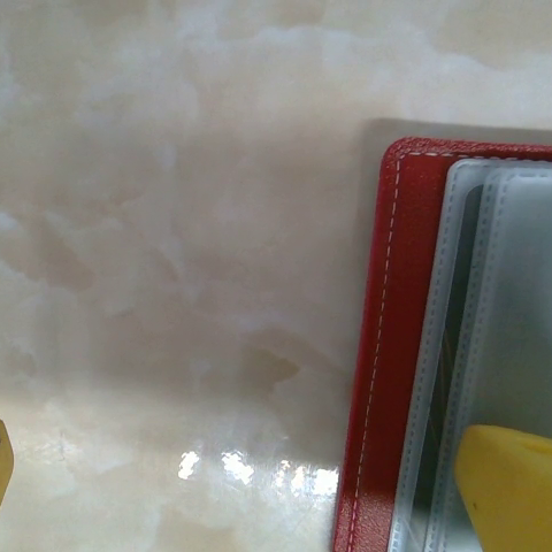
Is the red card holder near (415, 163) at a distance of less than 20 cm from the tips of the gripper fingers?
Yes.
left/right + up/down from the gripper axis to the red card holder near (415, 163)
Right: 3.7 cm / up: 5.3 cm.
